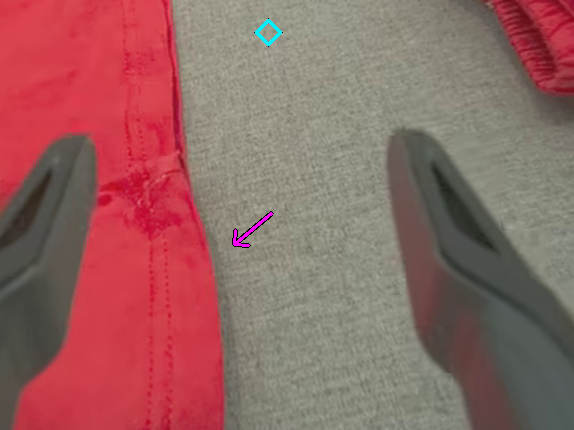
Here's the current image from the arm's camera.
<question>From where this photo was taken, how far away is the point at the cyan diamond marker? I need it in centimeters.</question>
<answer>Roughly 27.1 cm from the viewpoint.</answer>
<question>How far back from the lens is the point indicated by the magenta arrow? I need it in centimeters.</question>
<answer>Estimated at 21.6 cm.</answer>
